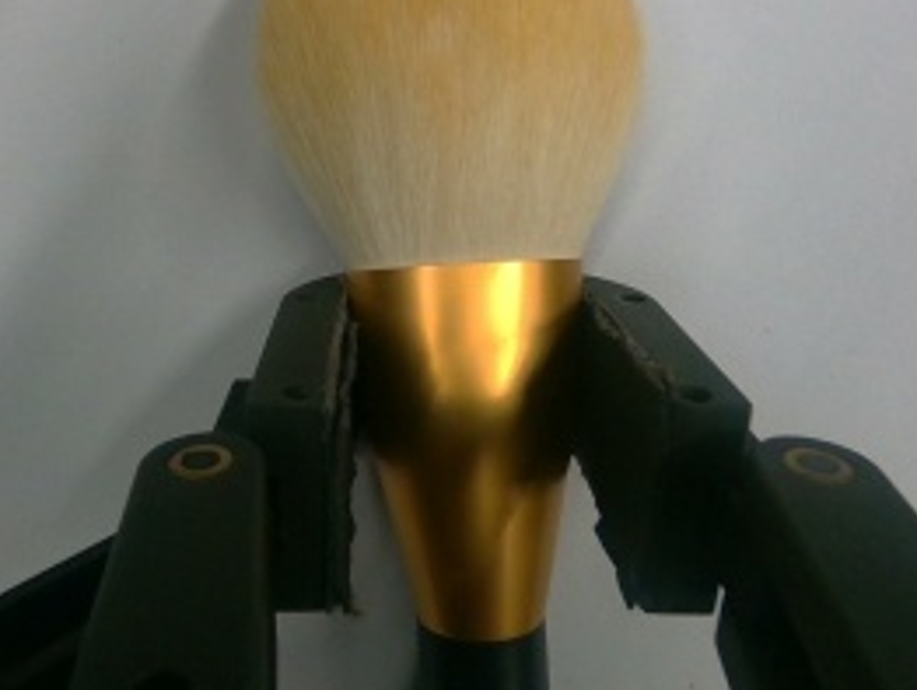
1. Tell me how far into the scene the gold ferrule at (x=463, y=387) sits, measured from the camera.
Around 7.8 cm.
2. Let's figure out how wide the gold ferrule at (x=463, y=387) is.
Just about 2.1 cm.
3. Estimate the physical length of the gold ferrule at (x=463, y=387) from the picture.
Estimated 4.1 cm.
